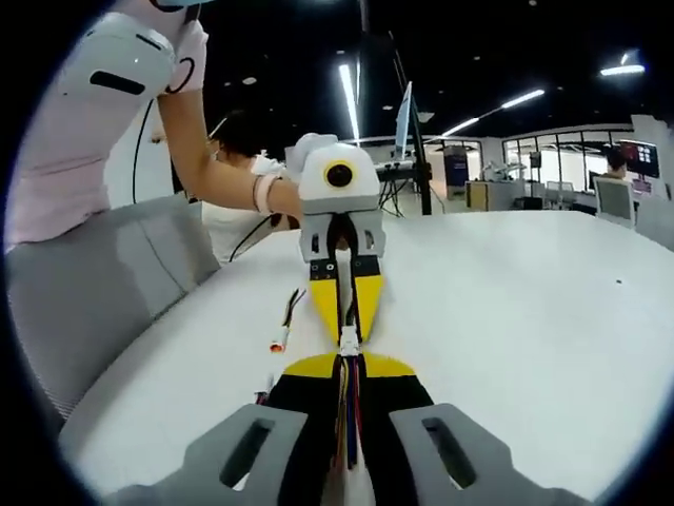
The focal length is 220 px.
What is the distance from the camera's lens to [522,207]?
11.113 feet

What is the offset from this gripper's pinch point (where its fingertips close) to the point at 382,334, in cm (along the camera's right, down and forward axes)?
(1.8, 0.3, 3.3)

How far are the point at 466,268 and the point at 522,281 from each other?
0.256 ft

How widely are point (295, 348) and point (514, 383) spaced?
0.506ft

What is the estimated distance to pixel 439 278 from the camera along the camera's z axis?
23.3 cm

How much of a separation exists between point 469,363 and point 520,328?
62mm

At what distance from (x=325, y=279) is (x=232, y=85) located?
134.68 inches

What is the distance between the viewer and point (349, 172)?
186 mm

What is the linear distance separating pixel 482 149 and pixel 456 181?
1.435m

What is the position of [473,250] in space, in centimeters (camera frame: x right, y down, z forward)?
(19.9, -1.1, 30.2)

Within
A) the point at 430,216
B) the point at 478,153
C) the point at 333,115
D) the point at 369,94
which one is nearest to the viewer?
the point at 430,216

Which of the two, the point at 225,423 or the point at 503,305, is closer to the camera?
the point at 225,423

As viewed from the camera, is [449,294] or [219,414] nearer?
[219,414]

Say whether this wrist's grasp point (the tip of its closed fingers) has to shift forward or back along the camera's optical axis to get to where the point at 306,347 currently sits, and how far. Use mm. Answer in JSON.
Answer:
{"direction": "forward", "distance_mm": 28}

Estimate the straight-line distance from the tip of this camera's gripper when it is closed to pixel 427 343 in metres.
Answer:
0.050

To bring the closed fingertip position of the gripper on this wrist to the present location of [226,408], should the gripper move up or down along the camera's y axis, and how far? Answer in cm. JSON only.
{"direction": "down", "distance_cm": 3.7}

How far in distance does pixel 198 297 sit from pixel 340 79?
11.958 feet

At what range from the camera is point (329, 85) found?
9.160 feet

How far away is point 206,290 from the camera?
27.6 cm

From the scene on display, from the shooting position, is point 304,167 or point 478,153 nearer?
point 304,167

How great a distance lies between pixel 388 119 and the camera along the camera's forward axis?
14.745 feet

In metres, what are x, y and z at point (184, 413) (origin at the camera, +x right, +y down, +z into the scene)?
(-0.101, 0.099, 0.087)

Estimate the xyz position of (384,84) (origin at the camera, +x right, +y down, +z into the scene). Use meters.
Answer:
(0.703, -2.966, 2.932)

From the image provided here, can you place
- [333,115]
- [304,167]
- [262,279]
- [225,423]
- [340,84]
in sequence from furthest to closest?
1. [333,115]
2. [340,84]
3. [262,279]
4. [304,167]
5. [225,423]

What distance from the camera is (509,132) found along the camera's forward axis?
13.515ft

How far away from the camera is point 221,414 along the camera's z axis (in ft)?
0.305

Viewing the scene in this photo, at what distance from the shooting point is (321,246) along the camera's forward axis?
196 millimetres
